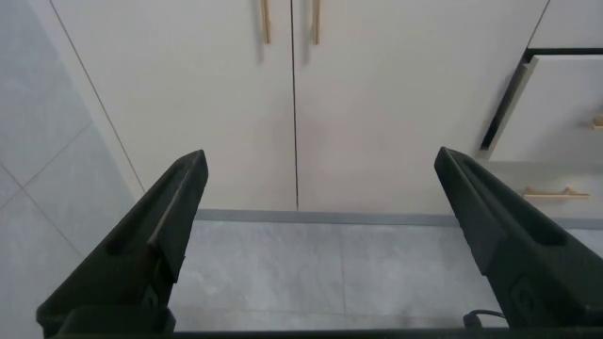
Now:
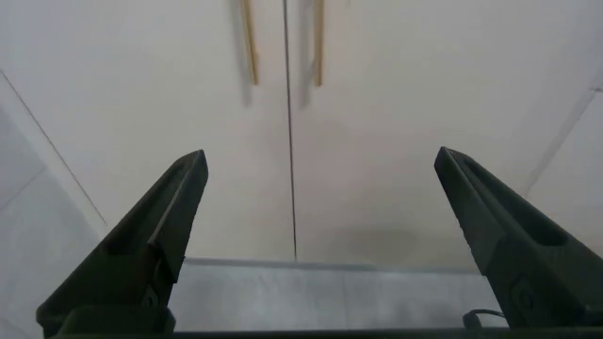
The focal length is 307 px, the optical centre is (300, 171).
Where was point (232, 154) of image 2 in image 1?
[246, 107]
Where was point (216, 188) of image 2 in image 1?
[231, 139]
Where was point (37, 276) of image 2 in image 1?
[86, 209]
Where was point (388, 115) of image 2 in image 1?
[370, 71]
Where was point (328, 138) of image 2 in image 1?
[323, 92]
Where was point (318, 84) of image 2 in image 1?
[316, 44]
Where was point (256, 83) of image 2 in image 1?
[268, 42]
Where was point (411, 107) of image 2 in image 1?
[388, 65]
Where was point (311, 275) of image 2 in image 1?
[310, 228]
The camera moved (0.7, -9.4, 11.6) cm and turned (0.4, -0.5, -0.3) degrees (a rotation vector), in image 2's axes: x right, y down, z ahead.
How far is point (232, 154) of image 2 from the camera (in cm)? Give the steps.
In image 1: (246, 107)
Lens distortion: small
Corrected for the turn = (246, 107) rotated by (-0.4, 0.5, 0.3) degrees = (249, 109)
Disparity in y = 109 - 154 = -45 px
Pixels from centre = 109 - 171 = -62 px
Depth = (focal length * move down - pixels from centre * move ahead) / disparity = (307 * (-9.4) - (-62) * 11.6) / (-45) = (-2885.8 - (-719.2)) / (-45) = -2166.6 / (-45) = 48.1 cm
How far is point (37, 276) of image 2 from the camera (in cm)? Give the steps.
In image 1: (86, 209)
Lens distortion: too large to triangulate
Estimated depth ~ 48.9 cm
